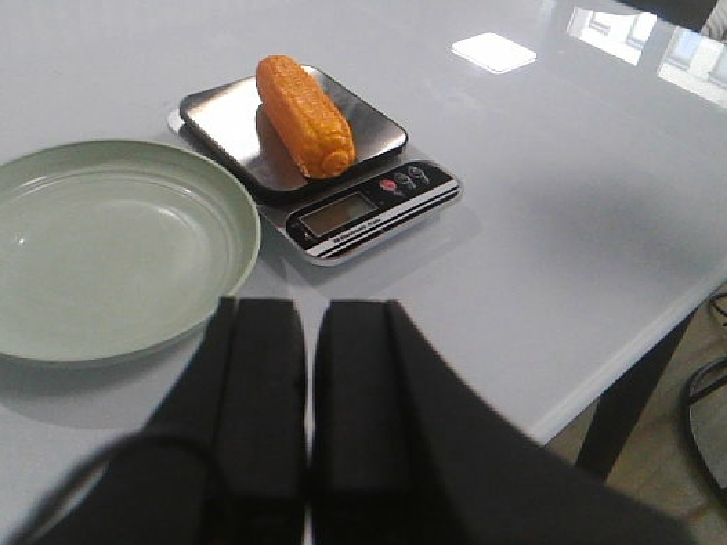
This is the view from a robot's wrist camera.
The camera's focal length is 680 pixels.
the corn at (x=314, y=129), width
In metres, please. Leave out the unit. 0.043
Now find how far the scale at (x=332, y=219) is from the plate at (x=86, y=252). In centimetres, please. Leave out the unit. 16.0
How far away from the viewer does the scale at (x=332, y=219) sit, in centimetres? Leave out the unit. 45.2
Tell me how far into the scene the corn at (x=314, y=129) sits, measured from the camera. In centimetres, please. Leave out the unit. 44.4
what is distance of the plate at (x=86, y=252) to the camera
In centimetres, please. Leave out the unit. 43.4
